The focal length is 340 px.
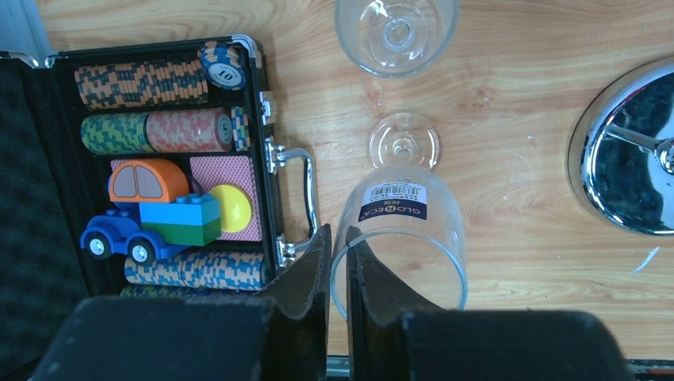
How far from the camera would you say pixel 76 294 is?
1.214 feet

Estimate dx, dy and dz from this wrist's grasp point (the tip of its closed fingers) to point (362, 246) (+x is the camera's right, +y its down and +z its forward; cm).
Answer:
(0.8, 0.0, -3.3)

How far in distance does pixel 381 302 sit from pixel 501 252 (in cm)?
30.1

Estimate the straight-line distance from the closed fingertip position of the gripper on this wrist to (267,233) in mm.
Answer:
191

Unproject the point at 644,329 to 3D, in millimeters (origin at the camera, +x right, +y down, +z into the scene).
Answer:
(295, 132, 333)

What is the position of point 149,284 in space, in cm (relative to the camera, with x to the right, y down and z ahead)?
(-20.9, 9.8, 36.8)

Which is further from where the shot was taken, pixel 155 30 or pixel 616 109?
pixel 155 30

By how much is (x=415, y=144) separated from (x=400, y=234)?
0.684ft

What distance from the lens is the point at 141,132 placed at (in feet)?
1.01

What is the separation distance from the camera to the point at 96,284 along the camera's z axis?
1.239ft

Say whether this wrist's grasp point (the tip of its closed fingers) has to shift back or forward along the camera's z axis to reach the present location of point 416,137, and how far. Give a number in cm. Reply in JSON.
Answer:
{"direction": "forward", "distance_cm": 16.5}

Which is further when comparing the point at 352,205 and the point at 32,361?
the point at 32,361

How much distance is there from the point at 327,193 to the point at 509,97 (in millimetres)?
186

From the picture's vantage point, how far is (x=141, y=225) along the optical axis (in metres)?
0.32

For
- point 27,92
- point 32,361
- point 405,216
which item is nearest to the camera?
point 405,216

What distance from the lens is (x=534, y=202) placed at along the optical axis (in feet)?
1.03

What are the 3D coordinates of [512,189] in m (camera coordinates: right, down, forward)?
(0.155, -0.004, 0.314)

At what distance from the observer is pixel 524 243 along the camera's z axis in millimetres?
327

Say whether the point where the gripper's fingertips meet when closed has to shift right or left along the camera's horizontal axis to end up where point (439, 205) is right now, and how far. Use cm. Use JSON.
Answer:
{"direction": "right", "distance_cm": 3.9}

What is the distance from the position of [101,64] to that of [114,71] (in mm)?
20

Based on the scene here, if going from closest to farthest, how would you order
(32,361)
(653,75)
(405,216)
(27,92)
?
1. (405,216)
2. (653,75)
3. (27,92)
4. (32,361)

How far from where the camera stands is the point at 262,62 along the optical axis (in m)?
0.30

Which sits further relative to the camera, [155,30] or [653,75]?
[155,30]

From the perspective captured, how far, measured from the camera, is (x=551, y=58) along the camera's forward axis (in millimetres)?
278

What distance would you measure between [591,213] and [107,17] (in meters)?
0.49

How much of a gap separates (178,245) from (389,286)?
291mm

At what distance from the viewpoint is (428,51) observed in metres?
0.27
